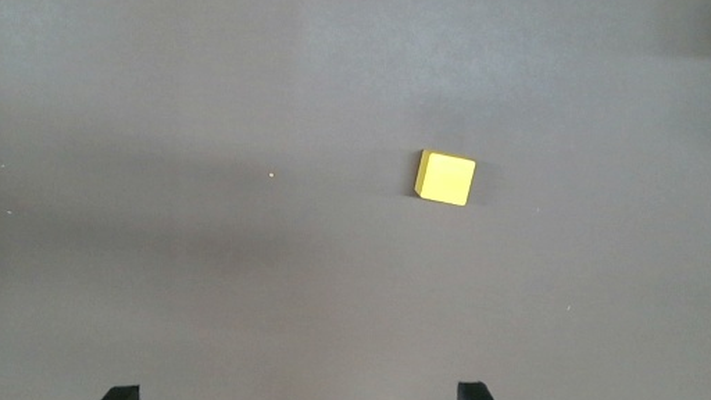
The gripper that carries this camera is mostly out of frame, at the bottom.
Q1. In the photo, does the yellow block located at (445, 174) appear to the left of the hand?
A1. no

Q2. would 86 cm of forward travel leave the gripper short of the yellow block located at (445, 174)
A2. no

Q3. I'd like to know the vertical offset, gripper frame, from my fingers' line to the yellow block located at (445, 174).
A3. Approximately 3.7 cm up.

